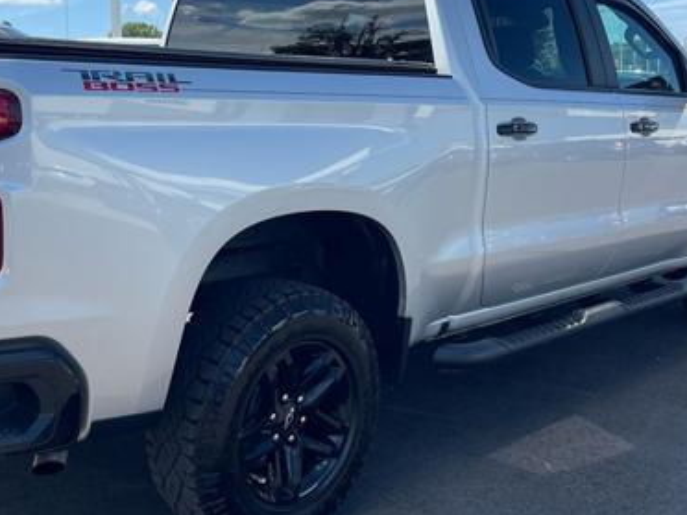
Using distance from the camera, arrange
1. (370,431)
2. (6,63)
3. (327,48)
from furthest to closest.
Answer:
(327,48)
(370,431)
(6,63)

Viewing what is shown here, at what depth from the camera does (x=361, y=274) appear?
3.53 m

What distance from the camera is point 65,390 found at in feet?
7.81

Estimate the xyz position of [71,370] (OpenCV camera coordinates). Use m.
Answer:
(-0.72, 0.30, 2.39)

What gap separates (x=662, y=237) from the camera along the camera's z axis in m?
4.96

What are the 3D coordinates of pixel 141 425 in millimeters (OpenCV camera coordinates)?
(-591, 490, 2669)

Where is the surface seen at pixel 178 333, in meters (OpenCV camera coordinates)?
(-0.48, 0.22, 2.65)

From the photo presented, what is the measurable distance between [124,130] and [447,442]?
2.26m

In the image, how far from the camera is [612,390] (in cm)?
482

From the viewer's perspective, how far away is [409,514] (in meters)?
3.39

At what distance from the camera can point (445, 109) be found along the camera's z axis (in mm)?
3461

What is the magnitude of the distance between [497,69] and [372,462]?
169 cm

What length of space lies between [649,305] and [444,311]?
153 cm

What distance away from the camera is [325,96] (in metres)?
3.00

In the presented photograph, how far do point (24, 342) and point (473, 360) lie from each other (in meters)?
1.87

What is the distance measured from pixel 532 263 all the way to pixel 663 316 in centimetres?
265

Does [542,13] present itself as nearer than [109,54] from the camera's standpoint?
No

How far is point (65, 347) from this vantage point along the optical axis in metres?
2.37

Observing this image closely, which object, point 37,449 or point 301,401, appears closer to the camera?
point 37,449

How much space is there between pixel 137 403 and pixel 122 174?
675 millimetres

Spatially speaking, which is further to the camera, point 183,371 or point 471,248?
point 471,248

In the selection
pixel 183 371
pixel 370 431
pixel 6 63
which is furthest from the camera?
pixel 370 431

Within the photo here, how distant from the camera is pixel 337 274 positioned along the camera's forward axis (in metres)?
3.56
